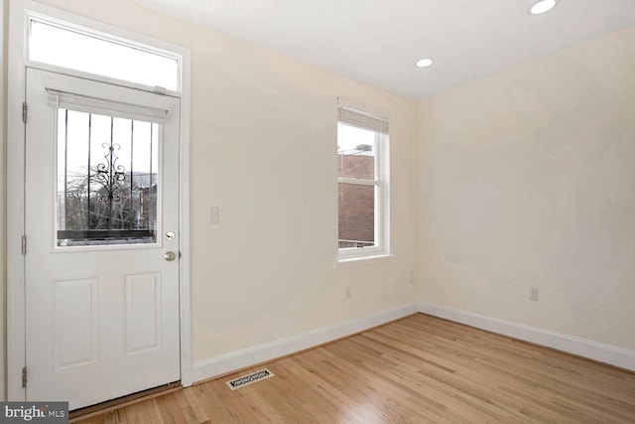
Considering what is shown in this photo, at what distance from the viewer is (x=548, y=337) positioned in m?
2.99

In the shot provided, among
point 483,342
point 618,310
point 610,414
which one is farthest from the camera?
point 483,342

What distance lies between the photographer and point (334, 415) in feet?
6.62

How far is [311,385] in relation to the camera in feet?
7.73

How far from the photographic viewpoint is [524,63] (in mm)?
3096

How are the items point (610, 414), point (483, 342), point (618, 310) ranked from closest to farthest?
point (610, 414) < point (618, 310) < point (483, 342)

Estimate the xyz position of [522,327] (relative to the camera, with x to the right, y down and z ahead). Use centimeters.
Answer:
(199, 112, 317)

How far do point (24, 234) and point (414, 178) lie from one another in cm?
370

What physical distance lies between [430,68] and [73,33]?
9.45 ft

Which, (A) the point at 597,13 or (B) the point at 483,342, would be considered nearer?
(A) the point at 597,13

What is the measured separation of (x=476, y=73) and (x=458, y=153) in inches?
32.6

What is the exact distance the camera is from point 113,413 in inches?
79.0

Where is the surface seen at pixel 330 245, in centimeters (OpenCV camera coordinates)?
(13, 33, 322)

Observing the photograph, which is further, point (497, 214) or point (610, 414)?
point (497, 214)

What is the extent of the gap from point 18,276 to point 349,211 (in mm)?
2697

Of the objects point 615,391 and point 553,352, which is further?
point 553,352

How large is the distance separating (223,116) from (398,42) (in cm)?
155

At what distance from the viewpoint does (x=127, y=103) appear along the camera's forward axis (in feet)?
6.98

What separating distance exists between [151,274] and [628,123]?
377cm

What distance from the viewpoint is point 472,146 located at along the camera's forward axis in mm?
3559

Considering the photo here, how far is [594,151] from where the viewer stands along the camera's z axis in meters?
2.72

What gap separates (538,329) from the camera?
10.0ft

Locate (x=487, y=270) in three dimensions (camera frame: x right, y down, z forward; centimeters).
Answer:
(180, 62, 344)
